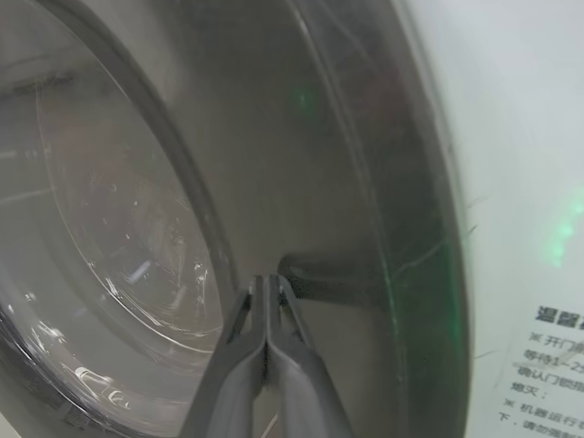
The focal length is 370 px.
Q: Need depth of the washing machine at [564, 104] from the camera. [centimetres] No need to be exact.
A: The washing machine at [564, 104] sits about 9cm away.
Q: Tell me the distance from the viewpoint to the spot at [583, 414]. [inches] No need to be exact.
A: The depth is 5in.
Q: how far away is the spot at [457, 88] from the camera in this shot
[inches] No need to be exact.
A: That's 4in.
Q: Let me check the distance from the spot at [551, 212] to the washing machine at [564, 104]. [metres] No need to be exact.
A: 0.03m or so.
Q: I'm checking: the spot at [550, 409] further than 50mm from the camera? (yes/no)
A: yes
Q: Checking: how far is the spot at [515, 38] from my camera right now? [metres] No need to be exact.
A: 0.09m or so.
